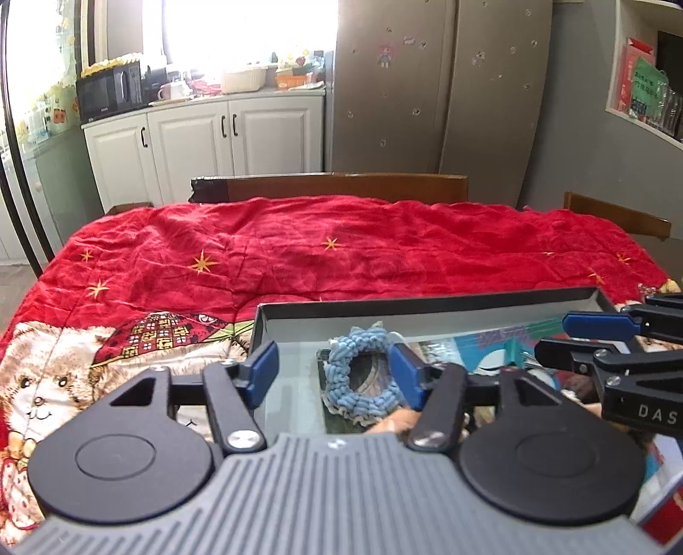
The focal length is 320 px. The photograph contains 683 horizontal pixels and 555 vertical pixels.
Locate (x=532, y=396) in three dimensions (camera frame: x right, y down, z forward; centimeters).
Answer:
(5.6, 3.6, 7.5)

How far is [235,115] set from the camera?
1332mm

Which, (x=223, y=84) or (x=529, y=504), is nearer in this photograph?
(x=529, y=504)

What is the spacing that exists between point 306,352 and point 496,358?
0.473 feet

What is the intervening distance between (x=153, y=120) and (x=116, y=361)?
5.068 feet

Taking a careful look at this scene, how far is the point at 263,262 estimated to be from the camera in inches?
11.78

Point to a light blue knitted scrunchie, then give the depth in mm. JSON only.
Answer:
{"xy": [362, 379], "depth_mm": 203}

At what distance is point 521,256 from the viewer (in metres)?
0.339

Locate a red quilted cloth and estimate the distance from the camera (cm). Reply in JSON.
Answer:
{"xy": [342, 247], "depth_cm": 32.6}

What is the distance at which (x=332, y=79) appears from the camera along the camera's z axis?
1.025 m

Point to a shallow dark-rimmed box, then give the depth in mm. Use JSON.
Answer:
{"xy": [427, 302], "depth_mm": 224}

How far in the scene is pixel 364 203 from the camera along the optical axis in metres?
0.387

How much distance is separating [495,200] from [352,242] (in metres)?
1.248

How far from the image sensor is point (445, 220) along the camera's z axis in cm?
37.9

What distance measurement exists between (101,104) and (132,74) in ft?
0.856

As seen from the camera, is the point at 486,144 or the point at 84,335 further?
the point at 486,144

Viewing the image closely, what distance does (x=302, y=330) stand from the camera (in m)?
0.218

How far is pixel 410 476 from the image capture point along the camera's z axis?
0.043 metres

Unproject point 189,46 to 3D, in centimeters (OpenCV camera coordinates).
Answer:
(-90.0, -135.7, 140.4)

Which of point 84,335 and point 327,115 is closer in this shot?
point 84,335
